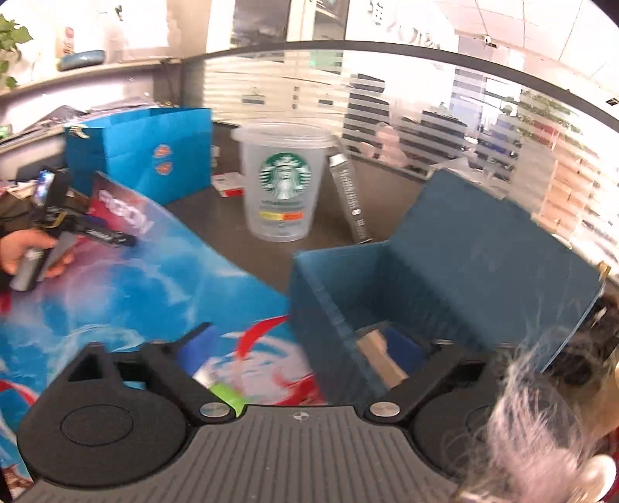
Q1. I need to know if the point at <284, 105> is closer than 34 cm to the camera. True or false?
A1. false

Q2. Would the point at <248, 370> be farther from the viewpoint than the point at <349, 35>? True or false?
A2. false

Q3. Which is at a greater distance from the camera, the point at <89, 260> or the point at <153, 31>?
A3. the point at <153, 31>

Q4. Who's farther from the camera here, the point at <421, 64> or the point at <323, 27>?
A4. the point at <323, 27>

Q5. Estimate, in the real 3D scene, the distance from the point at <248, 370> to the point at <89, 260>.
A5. 32.2 cm

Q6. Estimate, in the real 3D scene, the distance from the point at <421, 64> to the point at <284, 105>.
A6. 32.7 cm

